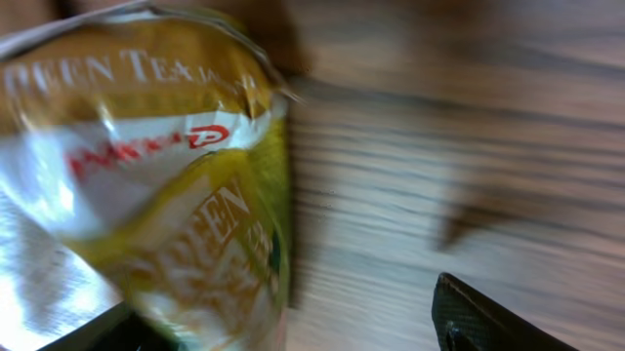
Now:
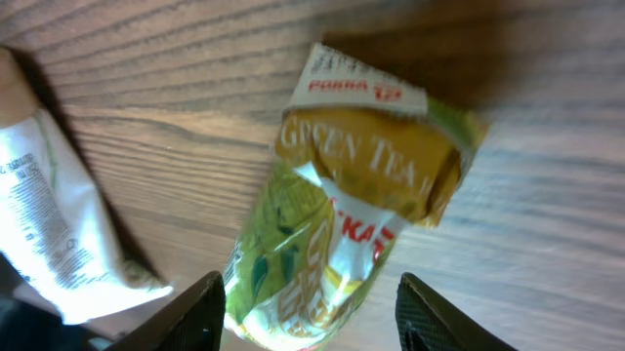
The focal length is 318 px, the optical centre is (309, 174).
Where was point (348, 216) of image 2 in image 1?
moved
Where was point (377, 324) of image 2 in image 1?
out of view
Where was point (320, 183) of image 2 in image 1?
moved
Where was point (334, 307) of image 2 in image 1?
moved
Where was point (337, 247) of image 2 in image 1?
moved
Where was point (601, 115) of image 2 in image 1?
out of view
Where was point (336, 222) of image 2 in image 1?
moved
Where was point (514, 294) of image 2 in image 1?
out of view
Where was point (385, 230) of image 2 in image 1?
moved
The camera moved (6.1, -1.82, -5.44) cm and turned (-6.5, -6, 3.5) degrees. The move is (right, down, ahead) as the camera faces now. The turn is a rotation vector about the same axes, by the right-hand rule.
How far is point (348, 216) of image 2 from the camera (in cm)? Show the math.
Match in image 1: it moved, so can't triangulate
Depth ~ 6.5 cm
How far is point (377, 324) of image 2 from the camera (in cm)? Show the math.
Match in image 1: out of view, so can't triangulate
Depth ~ 18.3 cm
